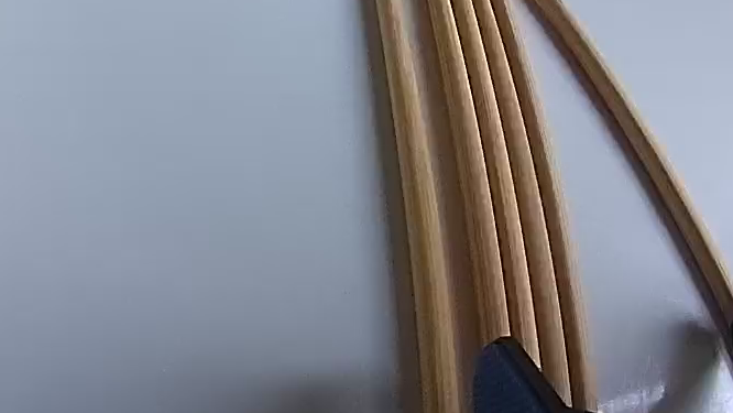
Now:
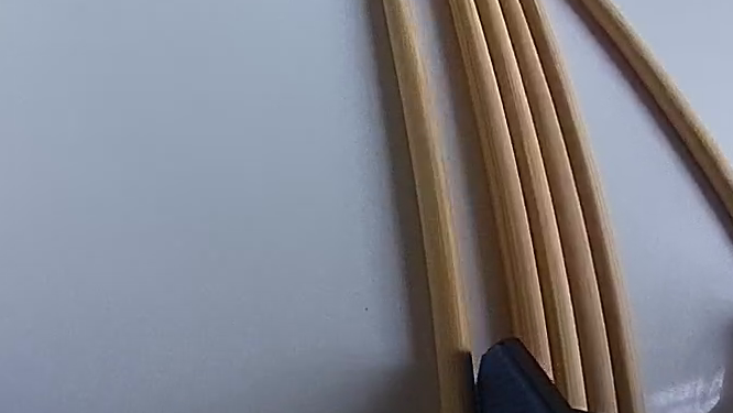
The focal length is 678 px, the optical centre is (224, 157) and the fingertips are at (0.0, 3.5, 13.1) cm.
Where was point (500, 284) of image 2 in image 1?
[468, 289]
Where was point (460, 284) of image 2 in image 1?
[441, 287]
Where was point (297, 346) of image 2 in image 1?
[291, 343]
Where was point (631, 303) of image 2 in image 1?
[586, 307]
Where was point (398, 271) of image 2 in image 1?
[386, 274]
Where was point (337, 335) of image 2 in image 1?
[326, 334]
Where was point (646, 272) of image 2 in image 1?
[601, 279]
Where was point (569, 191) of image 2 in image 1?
[535, 202]
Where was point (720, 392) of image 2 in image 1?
[662, 389]
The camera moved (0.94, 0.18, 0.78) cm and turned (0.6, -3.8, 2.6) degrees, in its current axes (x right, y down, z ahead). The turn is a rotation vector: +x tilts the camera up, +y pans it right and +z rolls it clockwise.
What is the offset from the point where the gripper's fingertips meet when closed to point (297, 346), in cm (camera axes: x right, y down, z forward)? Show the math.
In image 1: (291, 343)
Lens distortion: small
With the camera's turn undone = (291, 343) rotated by (-0.6, 3.8, -2.6) degrees = (346, 348)
Parallax in x = 346 - 297 = 49 px
Pixels from centre = 346 - 224 = 122 px
Depth = (focal length · move right - pixels from centre · move ahead) / parallax = (678 · 0.94 - 122 · 0.78) / 49 = (637.32 - 95.16) / 49 = 542.16 / 49 = 11.1 cm
Right of the camera = (x - centre x) · depth / focal length = (297 - 224) · 11.1 / 678 = 1.2 cm
Down from the camera = (y - centre y) · depth / focal length = (346 - 157) · 11.1 / 678 = 3.1 cm
From the fingertips = (right, down, depth) - fingertips = (1.2, 3.1, 11.1) - (0.0, 3.5, 13.1) = (1.2, -0.4, -2.0) cm
If I closed now, would that point be between the fingertips? yes
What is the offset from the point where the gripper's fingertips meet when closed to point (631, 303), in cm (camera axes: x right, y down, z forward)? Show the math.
In image 1: (586, 307)
Lens distortion: too large to triangulate
Depth by eye ≈ 12.5 cm
Right of the camera ≈ 8.8 cm
Down from the camera ≈ 3.2 cm
From the fingertips = (right, down, depth) - fingertips = (8.8, 3.2, 12.5) - (0.0, 3.5, 13.1) = (8.8, -0.3, -0.6) cm
If I closed now, would that point be between the fingertips? no
